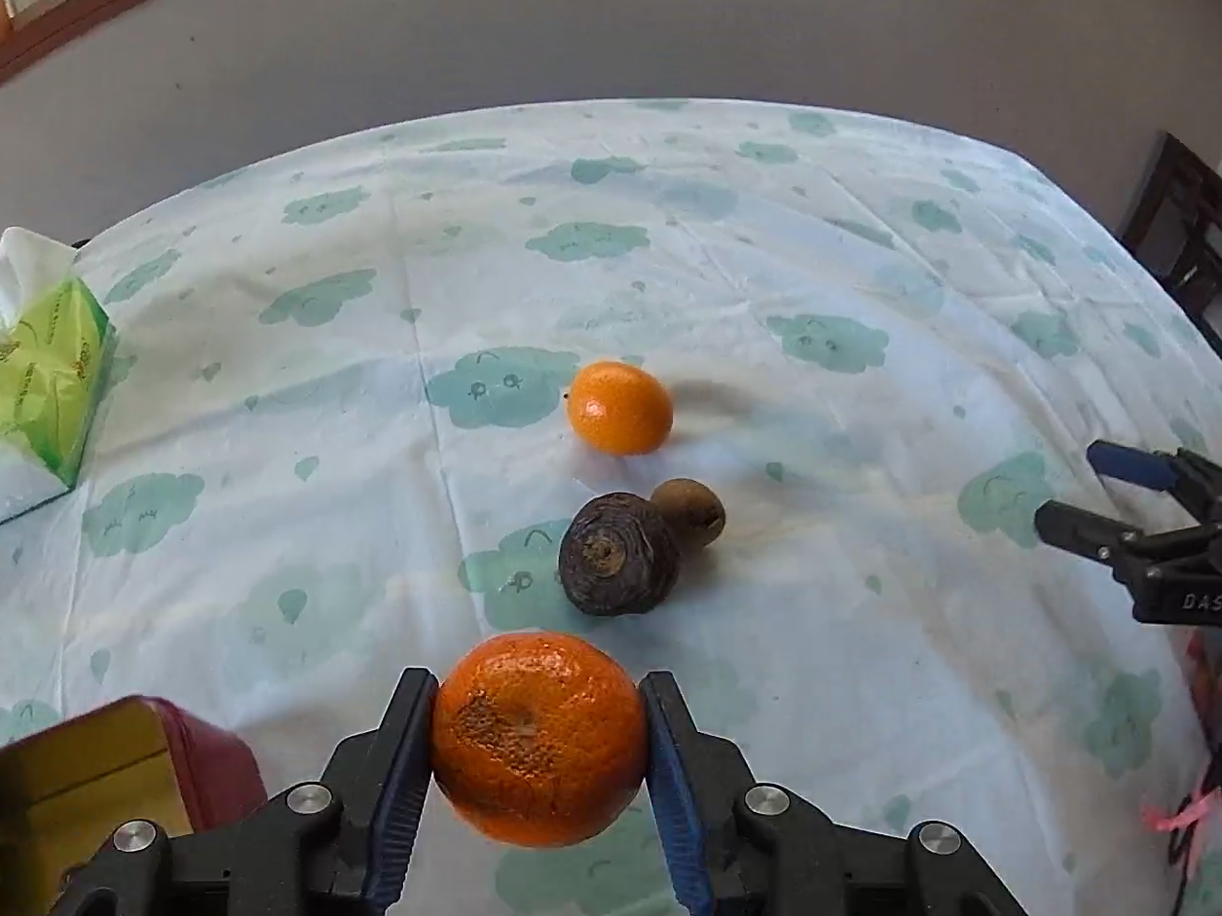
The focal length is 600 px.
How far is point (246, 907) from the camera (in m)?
0.051
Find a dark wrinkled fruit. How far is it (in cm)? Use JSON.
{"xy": [616, 549], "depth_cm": 18.6}
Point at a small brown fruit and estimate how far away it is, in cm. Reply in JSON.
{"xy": [691, 509], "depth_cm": 19.4}
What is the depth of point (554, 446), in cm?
23.6
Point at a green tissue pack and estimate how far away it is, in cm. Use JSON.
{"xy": [32, 408], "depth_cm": 21.2}
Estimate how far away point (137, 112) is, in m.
0.546
